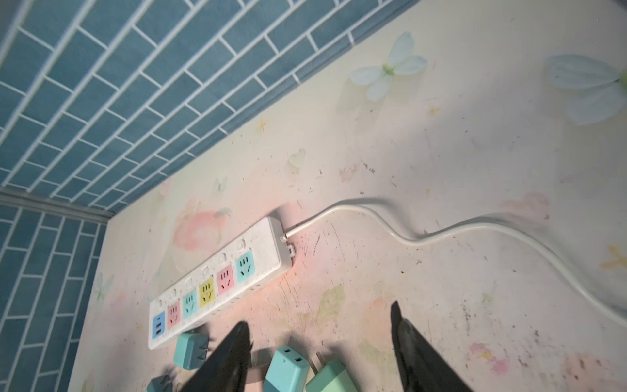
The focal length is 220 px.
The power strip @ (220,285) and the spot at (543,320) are 37.4 centimeters apart.
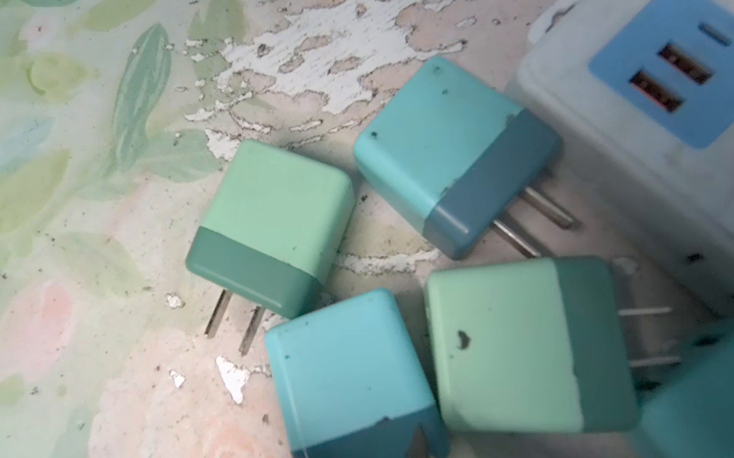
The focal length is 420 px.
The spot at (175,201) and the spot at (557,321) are 13.4 centimeters apart.
